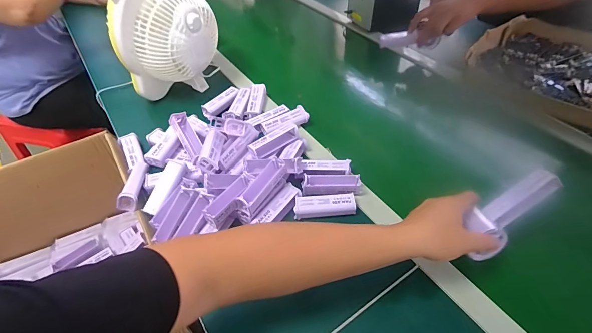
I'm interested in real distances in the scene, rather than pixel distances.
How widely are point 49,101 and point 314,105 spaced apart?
1.203 meters

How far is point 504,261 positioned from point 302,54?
1.548m

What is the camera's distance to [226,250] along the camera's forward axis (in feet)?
1.112

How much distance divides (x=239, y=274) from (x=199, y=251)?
4.8cm

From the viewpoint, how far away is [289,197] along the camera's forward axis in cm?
54.5

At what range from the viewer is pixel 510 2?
775mm

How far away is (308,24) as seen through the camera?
1.732 m

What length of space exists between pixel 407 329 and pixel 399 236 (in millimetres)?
136

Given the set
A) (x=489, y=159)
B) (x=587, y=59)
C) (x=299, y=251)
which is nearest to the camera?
(x=299, y=251)

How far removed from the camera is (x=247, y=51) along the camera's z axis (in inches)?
74.08

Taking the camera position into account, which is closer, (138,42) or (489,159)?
(138,42)

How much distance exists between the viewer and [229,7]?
177.4cm

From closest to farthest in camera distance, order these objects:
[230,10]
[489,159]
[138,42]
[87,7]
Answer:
[138,42]
[87,7]
[489,159]
[230,10]

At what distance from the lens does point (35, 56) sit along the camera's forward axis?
1.070 meters

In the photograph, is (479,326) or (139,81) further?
(139,81)

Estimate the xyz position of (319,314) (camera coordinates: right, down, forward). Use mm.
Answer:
(33, 205, 450)

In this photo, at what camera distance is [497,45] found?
87.8 cm

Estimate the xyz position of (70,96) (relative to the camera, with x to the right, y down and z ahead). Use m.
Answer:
(-0.796, -0.246, 1.140)

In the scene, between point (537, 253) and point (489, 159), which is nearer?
point (537, 253)

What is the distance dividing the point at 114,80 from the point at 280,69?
1131mm

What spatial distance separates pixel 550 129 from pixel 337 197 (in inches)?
20.23

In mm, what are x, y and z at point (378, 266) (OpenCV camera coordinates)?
(100, 119, 388)

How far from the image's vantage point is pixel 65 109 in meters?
1.147
